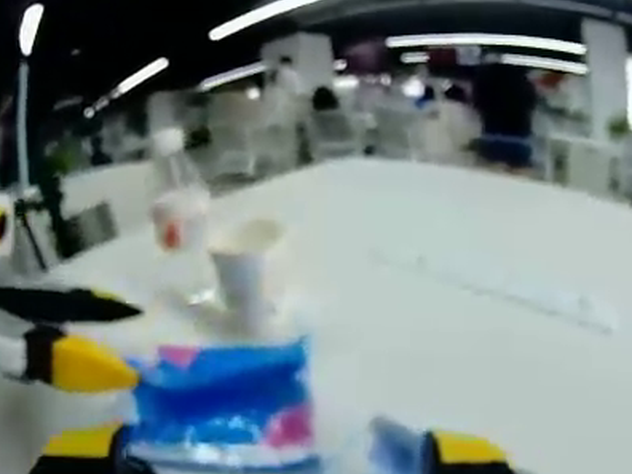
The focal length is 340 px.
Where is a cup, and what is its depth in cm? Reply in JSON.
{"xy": [259, 300], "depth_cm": 27.1}
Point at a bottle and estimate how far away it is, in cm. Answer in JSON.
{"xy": [181, 206], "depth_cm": 29.8}
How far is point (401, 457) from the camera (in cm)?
14.9
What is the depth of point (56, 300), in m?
0.225
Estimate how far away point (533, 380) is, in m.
0.181
